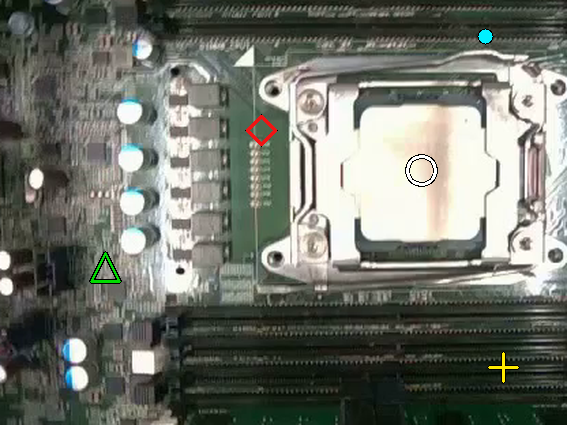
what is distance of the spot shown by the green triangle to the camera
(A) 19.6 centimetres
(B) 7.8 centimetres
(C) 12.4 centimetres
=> (A)
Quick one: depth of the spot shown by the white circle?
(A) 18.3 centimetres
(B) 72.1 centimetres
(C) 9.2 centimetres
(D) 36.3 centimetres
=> (A)
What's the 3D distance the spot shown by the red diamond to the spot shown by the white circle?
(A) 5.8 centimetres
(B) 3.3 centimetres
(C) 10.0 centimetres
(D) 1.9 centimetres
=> (A)
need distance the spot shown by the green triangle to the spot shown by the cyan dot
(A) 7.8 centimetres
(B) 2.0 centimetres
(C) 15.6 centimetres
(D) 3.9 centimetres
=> (C)
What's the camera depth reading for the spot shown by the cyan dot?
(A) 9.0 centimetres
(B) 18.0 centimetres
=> (B)
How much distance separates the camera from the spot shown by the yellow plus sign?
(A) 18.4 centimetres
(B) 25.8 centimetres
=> (A)
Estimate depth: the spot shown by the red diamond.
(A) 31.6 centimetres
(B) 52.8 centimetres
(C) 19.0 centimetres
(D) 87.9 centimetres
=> (C)
